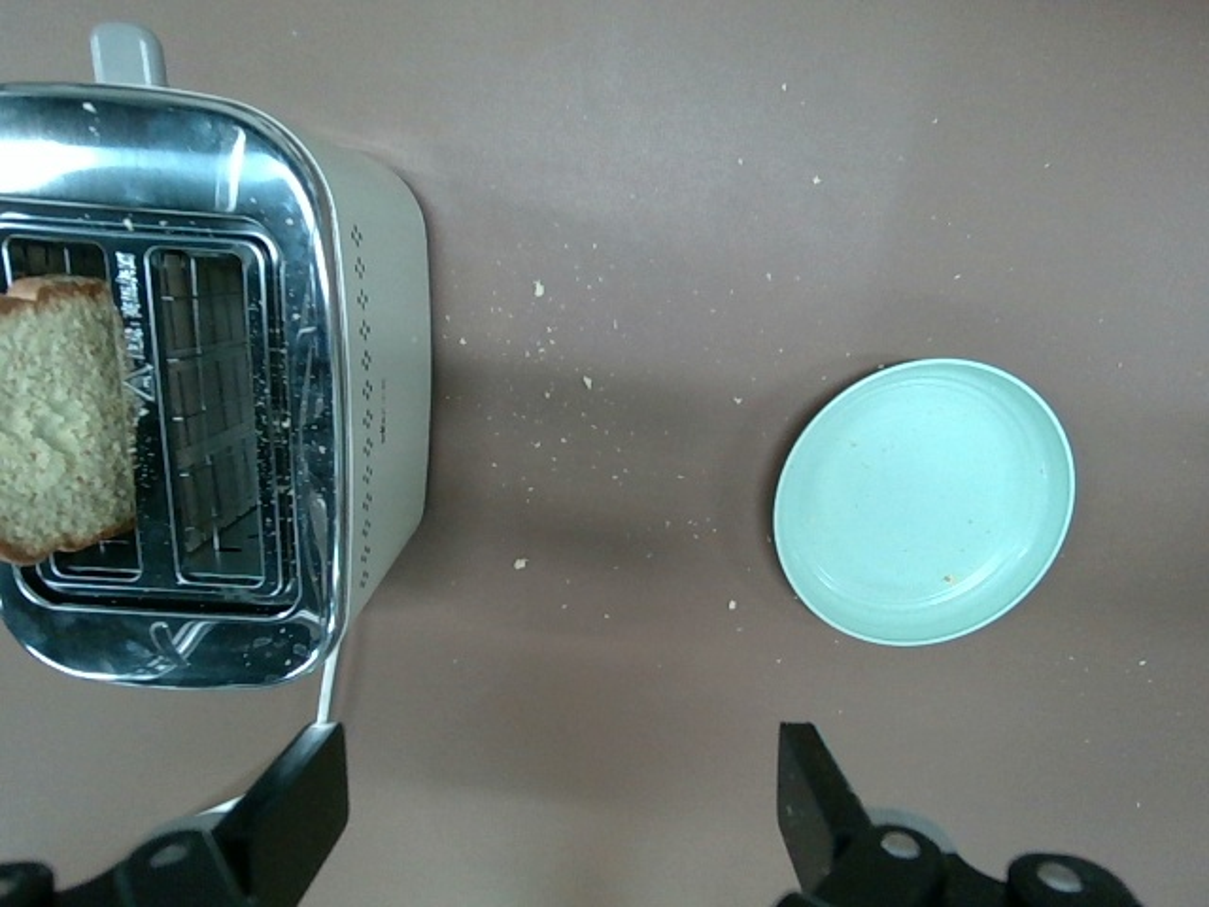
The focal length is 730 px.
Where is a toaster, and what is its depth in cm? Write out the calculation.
Position in the image: (257, 250)
Edges: (215, 99), (215, 686)
Size in pixels = 686 - 99 = 587 px
Actual size ~ 24.1 cm
Depth = focal length * actual size / size in pixels = 730 * 24.1 / 587 = 30.0 cm
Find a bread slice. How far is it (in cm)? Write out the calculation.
Position in the image: (65, 397)
Edges: (67, 276), (67, 550)
Size in pixels = 550 - 276 = 274 px
Actual size ~ 10.7 cm
Depth = focal length * actual size / size in pixels = 730 * 10.7 / 274 = 28.5 cm
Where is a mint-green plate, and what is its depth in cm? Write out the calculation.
Position in the image: (926, 492)
Edges: (775, 502), (1072, 502)
Size in pixels = 1072 - 775 = 297 px
Actual size ~ 19.7 cm
Depth = focal length * actual size / size in pixels = 730 * 19.7 / 297 = 48.4 cm
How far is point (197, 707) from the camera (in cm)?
53.4
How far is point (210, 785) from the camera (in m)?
0.553
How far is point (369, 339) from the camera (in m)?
0.323
